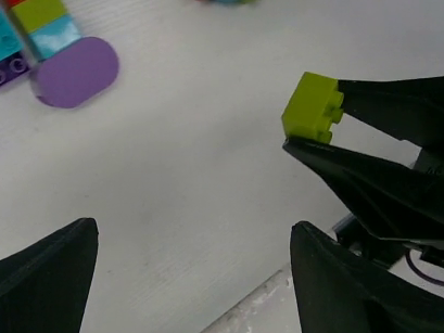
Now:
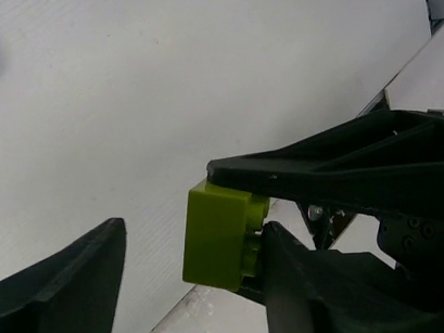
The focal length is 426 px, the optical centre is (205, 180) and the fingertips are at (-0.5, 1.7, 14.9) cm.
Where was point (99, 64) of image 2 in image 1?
[192, 89]
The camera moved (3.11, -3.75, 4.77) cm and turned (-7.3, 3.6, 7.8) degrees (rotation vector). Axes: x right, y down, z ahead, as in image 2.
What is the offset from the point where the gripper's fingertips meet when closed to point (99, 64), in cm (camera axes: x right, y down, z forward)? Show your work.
In image 1: (192, 89)
Lens distortion: small
With the camera's turn undone = (192, 89) rotated by (7.3, -3.6, -7.8) degrees = (148, 35)
Shift in x = 148 - 99 = 49 px
Pixels from centre = 148 - 205 = -57 px
Depth = (focal length * move right - pixels from centre * move ahead) / shift = (426 * 3.11 - (-57) * 4.77) / 49 = (1324.86 - (-271.89)) / 49 = 1596.75 / 49 = 32.6 cm
Right of the camera ≈ -8.3 cm
Down from the camera ≈ -9.0 cm
From the fingertips = (right, down, depth) - fingertips = (-8.3, -9.0, 32.6) - (-0.5, 1.7, 14.9) = (-7.8, -10.7, 17.7) cm
If I closed now, would that point be between the fingertips? no
